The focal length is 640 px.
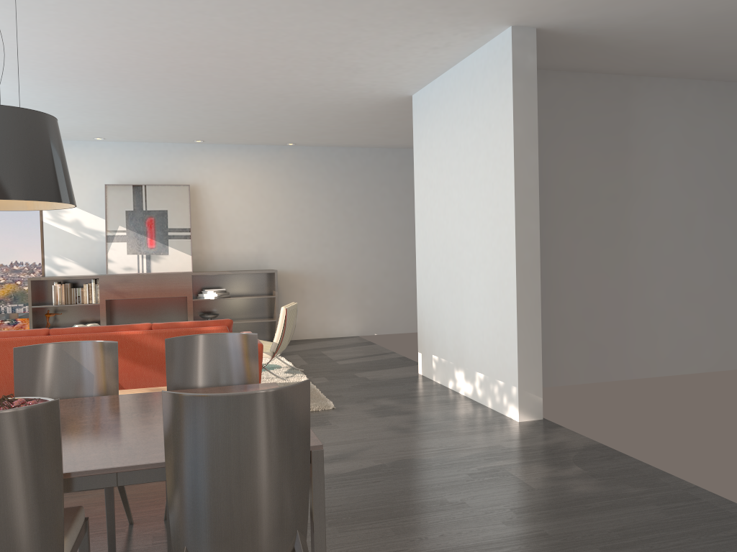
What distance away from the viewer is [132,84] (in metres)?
6.44

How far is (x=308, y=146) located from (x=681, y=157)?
18.6 feet

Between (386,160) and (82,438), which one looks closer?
(82,438)

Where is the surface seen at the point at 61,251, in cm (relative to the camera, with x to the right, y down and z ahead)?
(-451, -28, 938)

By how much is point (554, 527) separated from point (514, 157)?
2896 mm

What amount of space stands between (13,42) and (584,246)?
5.44m

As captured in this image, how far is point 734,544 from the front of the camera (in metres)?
2.93

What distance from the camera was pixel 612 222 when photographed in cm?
654

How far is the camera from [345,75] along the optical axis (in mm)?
6297

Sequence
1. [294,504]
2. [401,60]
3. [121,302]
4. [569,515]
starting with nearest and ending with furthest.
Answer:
[294,504] < [569,515] < [401,60] < [121,302]

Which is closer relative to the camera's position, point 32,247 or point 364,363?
point 364,363

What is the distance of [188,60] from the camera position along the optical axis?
5713 millimetres

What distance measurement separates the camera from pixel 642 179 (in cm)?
663

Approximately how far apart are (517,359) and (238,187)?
6.28 metres

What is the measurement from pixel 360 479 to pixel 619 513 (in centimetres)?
148

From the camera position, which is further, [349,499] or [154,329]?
[154,329]

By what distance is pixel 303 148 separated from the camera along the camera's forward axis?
1036cm

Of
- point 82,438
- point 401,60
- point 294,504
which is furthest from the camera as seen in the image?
point 401,60

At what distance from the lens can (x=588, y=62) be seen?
6.06 metres

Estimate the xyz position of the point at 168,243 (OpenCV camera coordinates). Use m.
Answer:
(-2.98, -0.41, 9.52)

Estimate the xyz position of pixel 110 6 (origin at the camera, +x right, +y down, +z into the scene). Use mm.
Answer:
(-1794, -1841, 4438)

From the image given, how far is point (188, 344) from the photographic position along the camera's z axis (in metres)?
3.40

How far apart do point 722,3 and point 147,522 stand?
515 cm
